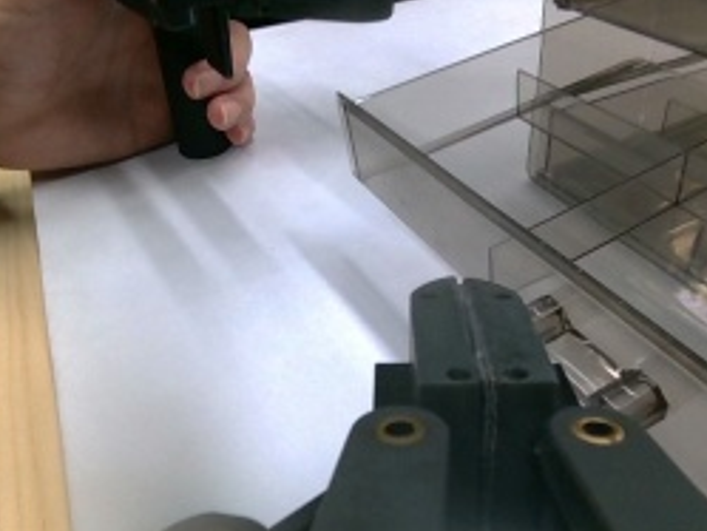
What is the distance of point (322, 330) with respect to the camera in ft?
0.64

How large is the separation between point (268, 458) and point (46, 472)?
0.254ft

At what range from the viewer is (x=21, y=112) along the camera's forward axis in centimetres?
26.4

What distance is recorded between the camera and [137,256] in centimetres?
23.9

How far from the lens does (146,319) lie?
209 mm

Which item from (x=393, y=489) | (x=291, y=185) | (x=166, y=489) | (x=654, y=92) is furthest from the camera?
(x=291, y=185)

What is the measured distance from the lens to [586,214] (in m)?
0.23

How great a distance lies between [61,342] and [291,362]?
78 mm

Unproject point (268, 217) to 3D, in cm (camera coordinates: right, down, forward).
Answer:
(-3.3, -1.9, 25.1)

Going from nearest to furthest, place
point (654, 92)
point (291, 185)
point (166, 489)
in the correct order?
1. point (166, 489)
2. point (654, 92)
3. point (291, 185)

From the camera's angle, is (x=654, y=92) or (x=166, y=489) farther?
(x=654, y=92)

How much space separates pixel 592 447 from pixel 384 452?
0.072 ft

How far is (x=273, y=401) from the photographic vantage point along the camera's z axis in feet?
0.57

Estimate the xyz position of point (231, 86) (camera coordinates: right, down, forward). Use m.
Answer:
(-0.050, -0.075, 0.267)

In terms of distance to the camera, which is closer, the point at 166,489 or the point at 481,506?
the point at 481,506

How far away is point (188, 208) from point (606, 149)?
6.48 inches

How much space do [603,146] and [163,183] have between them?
18.5 centimetres

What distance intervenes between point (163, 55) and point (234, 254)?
0.10m

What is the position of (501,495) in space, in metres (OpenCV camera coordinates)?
(0.019, 0.029, 0.076)

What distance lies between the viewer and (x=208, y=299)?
0.701 feet

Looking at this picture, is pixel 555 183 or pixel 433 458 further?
pixel 555 183

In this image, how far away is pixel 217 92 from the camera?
263mm

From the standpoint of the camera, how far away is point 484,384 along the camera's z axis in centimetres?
7.5
